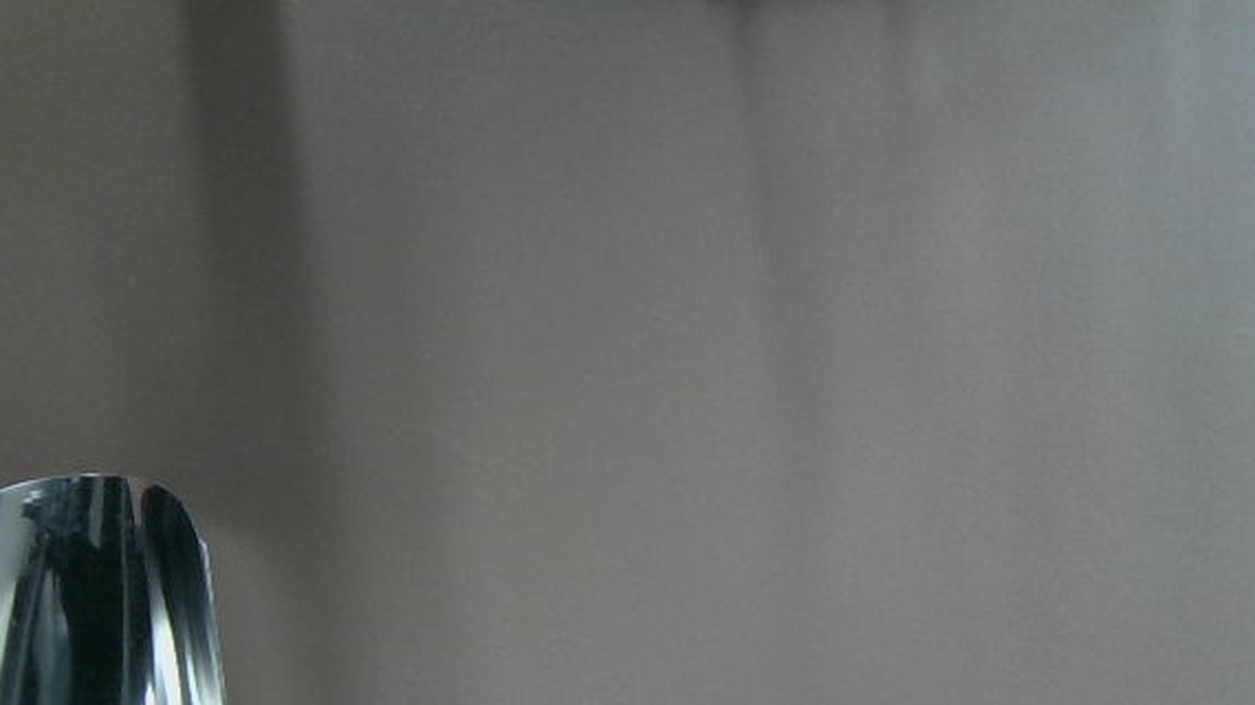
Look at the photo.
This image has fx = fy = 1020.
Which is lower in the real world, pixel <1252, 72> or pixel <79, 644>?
Pixel <1252, 72>
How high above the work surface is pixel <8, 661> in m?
0.027 meters
